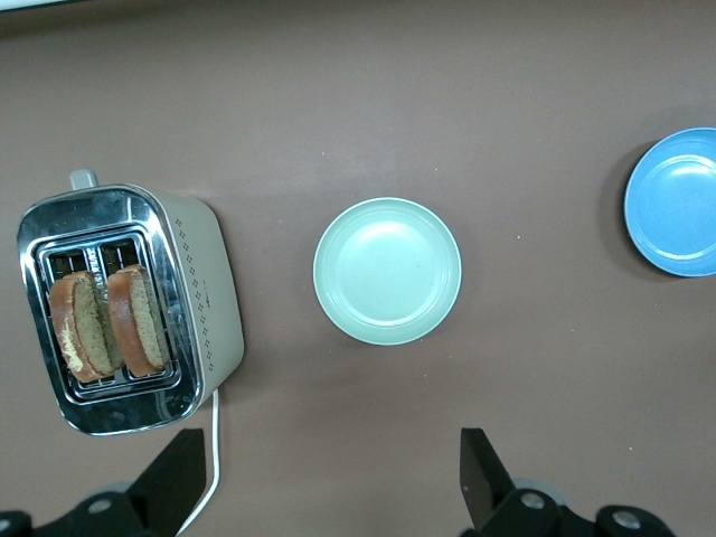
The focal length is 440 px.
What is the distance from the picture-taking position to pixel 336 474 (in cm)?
63.1

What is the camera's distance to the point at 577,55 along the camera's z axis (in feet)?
1.90

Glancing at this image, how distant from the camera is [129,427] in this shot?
1.430 feet

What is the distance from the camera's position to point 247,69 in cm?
58.0

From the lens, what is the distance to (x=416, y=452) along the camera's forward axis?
0.63 m

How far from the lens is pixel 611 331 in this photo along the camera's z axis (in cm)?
61.3

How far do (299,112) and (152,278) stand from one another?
301 millimetres

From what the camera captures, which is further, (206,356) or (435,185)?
(435,185)

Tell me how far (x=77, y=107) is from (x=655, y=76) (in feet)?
2.58

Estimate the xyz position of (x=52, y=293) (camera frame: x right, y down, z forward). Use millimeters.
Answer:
(-280, 18, 389)

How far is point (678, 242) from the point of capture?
0.59 meters

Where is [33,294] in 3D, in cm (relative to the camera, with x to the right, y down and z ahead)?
(-32.4, 2.1, 42.3)

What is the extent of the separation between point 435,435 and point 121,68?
2.202ft

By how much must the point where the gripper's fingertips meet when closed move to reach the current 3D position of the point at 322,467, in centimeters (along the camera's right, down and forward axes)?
(-4.6, 22.1, 46.6)

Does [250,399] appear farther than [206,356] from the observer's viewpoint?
Yes

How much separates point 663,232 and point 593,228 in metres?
0.10

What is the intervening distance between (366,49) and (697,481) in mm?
780

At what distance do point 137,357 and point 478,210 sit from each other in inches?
17.72

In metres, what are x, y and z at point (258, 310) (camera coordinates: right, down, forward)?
(-0.144, 0.052, 0.609)

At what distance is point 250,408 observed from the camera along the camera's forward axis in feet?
2.04

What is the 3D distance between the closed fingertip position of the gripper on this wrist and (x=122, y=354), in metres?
0.31

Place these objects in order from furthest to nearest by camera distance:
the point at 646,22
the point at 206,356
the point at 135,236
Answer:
1. the point at 646,22
2. the point at 206,356
3. the point at 135,236

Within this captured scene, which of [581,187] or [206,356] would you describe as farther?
[581,187]

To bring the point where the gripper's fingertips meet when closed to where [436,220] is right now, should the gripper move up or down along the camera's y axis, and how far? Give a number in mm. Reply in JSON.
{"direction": "up", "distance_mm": 132}

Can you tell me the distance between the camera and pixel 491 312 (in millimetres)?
611

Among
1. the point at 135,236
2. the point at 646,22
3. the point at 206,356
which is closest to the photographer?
the point at 135,236

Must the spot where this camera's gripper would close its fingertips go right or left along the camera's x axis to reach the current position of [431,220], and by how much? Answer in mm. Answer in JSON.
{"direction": "right", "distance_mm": 103}
